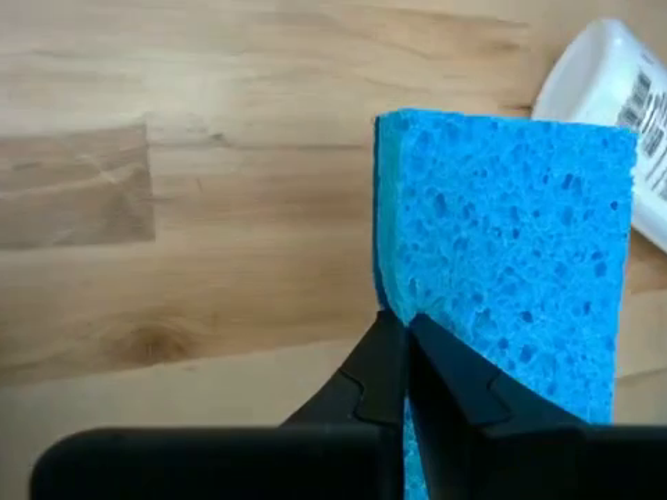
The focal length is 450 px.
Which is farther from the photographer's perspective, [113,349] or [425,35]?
[425,35]

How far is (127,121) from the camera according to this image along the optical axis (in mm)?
156

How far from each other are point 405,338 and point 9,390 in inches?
5.35

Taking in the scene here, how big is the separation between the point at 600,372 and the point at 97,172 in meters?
0.162

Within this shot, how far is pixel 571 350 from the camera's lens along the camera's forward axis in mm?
105

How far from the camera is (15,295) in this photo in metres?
0.150

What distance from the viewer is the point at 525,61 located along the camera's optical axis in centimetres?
19.8

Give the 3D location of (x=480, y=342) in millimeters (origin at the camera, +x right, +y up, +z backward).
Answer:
(34, -22, -103)

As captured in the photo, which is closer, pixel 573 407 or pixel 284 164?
pixel 573 407

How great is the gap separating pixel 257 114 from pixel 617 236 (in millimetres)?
125

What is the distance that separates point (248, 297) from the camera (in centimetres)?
17.0

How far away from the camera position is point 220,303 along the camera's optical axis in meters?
0.167

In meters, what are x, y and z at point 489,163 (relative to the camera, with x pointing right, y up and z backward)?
(0.036, 0.020, -0.100)

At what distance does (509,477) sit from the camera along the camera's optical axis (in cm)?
4.7

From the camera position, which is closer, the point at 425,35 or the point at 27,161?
the point at 27,161

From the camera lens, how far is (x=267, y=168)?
17.0cm
